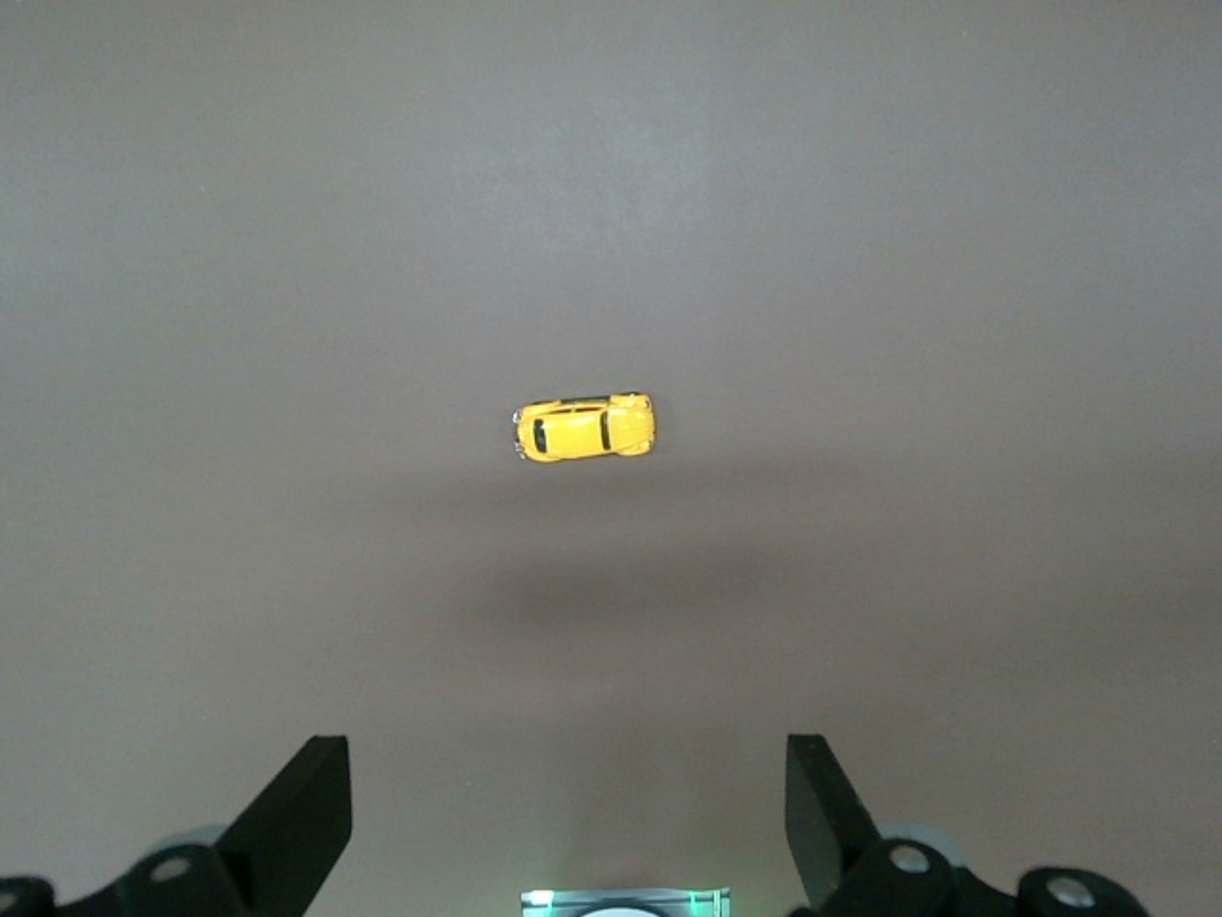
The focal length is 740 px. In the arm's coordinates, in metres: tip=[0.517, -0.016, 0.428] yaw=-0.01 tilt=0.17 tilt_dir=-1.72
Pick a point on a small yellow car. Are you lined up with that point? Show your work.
Small yellow car: at (613, 425)
Spot straight below the gripper: (614, 412)
Gap right in the image ≈ -0.001 m
Gap up in the image ≈ -0.009 m
Image right, in the arm's axes = (cos(yaw), sin(yaw)) = (cos(-0.01), sin(-0.01)) = (1.000, -0.010)
Image up, in the arm's axes = (-sin(yaw), cos(yaw)) = (0.010, 1.000)
Move = gap right · image right + gap up · image up = -0.001 · (1.000, -0.010) + (-0.009) · (0.010, 1.000) = (-0.001, -0.009) m
New position = tip + move = (0.517, -0.016) + (-0.001, -0.009) = (0.516, -0.025) m
Length of the move = √((-0.001)² + (-0.009)²) = 0.009 m
Lined up (within 0.02 m)? 0.009 < 0.02, so yes
